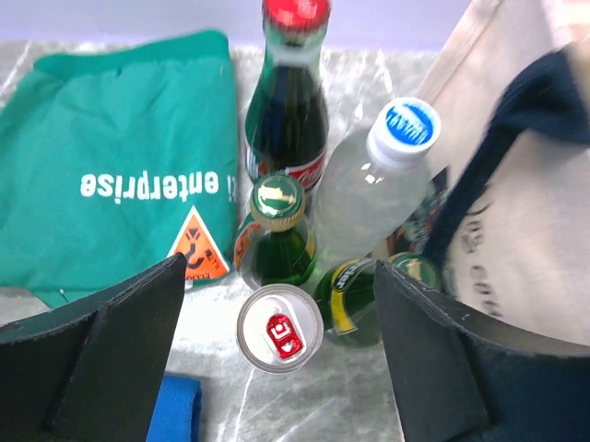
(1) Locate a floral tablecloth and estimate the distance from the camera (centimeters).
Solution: no floral tablecloth in view
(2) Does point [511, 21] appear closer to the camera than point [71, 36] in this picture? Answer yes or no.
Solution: yes
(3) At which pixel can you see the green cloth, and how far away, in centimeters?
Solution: [111, 184], 31.7 cm
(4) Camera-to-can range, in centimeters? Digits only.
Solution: 21.0
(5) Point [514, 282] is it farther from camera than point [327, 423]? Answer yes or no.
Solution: no
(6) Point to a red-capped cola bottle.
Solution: [289, 93]
